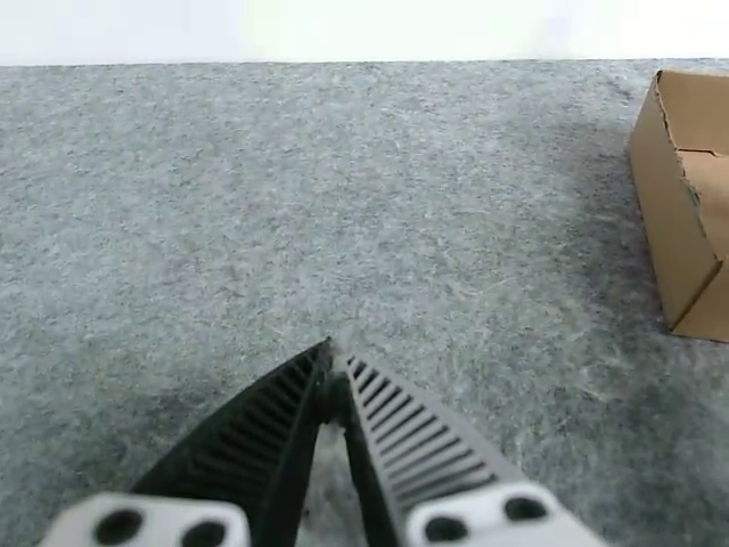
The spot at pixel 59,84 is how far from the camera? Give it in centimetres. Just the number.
42.7
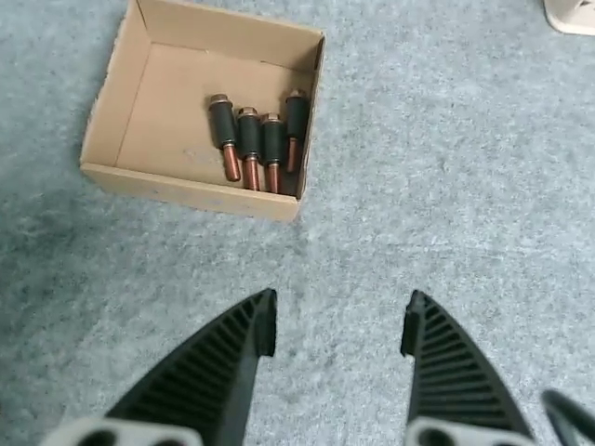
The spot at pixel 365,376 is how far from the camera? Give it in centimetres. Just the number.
31.5
